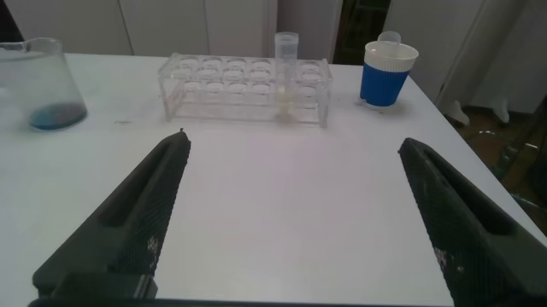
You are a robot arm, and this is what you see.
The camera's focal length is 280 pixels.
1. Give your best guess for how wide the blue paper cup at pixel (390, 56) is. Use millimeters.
It's about 64 mm across.
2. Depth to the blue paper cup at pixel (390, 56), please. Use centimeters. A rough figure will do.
The blue paper cup at pixel (390, 56) sits about 41 cm away.
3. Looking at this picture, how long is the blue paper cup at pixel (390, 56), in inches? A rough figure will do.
Looks like 4 in.
